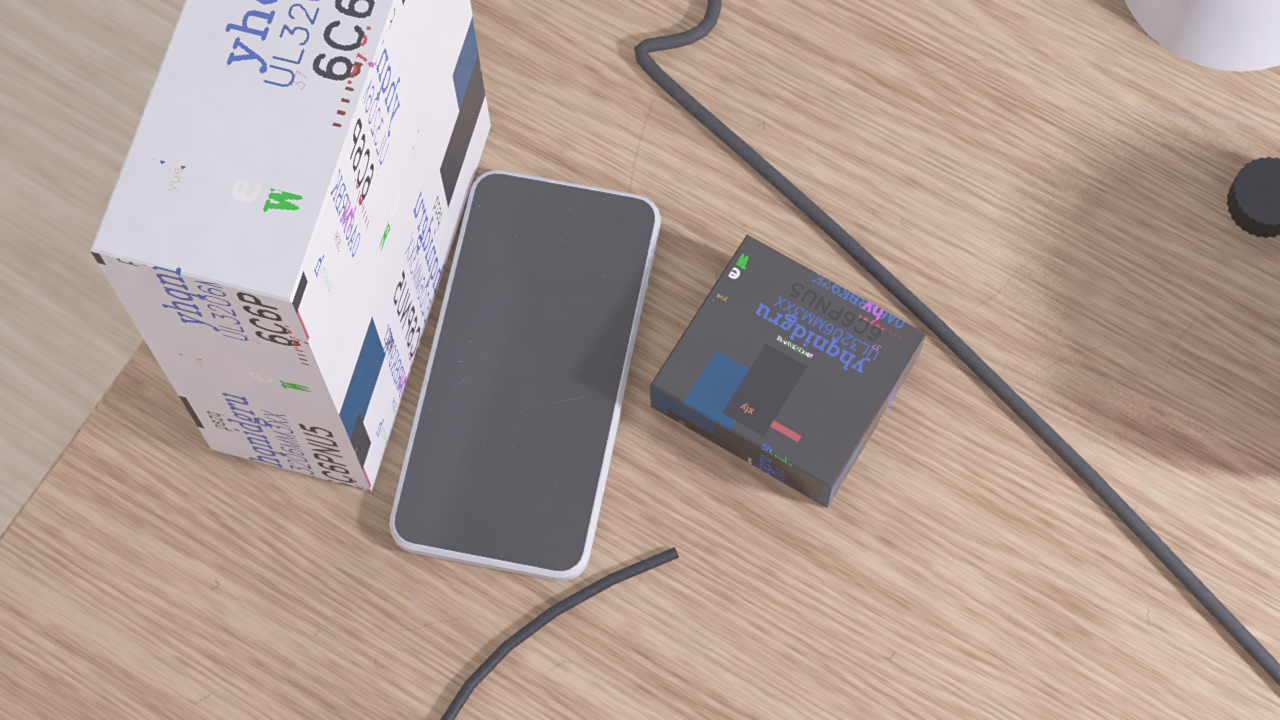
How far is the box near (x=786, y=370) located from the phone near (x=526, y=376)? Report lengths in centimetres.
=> Straight line: 9.8 cm.
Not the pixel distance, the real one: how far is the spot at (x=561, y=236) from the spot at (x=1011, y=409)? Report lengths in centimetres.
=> Best guess: 18.2 cm.
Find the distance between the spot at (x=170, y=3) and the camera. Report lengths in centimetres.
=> Looks like 189.8 cm.
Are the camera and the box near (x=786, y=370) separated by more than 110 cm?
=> No
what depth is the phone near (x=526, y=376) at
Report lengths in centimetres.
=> It's about 87.7 cm away.
